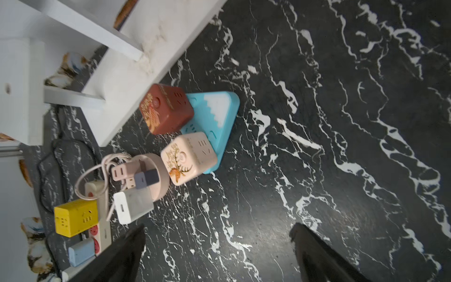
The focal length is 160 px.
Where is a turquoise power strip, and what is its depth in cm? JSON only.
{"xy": [215, 106], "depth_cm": 25.0}
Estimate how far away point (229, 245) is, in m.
0.302
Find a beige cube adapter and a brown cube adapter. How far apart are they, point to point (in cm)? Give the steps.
Beige cube adapter: at (188, 156), depth ≈ 21.5 cm
Brown cube adapter: at (166, 110), depth ≈ 22.8 cm
Gap across the image ≈ 7.0 cm
Depth gap = 22.8 − 21.5 = 1.3 cm
Total distance = √(gap across the image² + depth gap²) = √(7.0² + 1.3²) = 7.1 cm
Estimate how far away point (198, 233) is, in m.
0.326
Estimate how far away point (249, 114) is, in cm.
27.6
